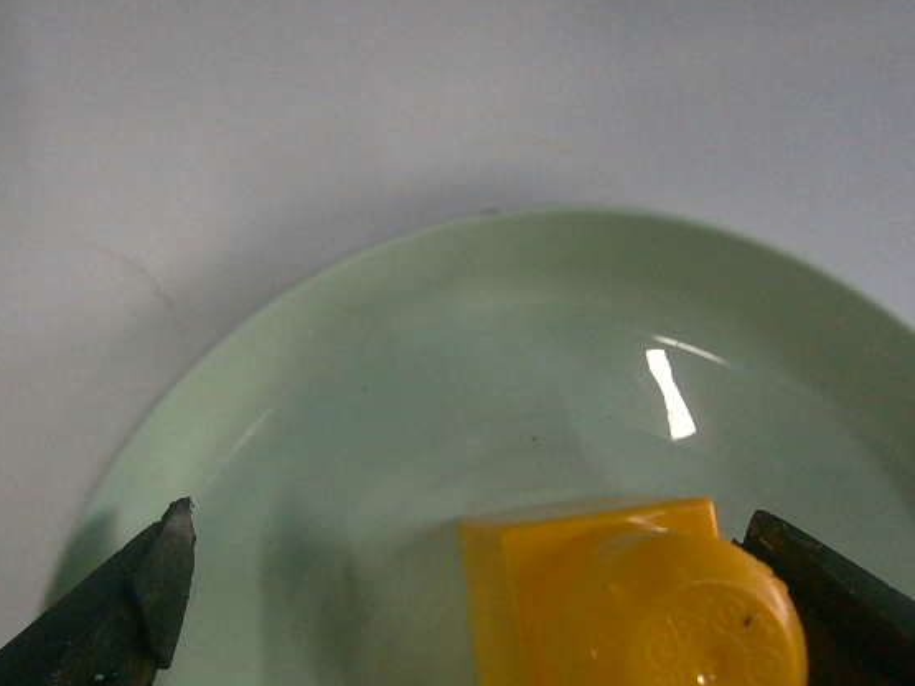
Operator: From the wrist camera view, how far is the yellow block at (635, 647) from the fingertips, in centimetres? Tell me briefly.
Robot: Around 3.9 cm, I'd say.
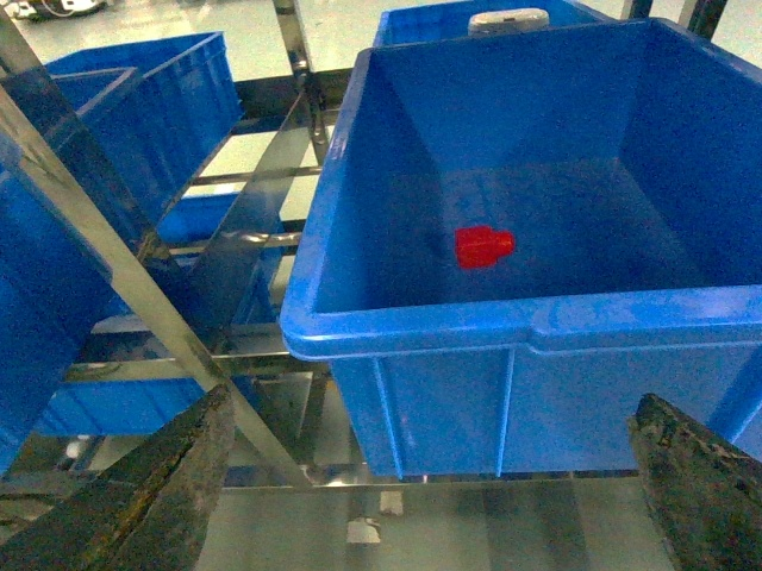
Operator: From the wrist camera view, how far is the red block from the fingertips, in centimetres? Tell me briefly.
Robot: Around 41.8 cm, I'd say.
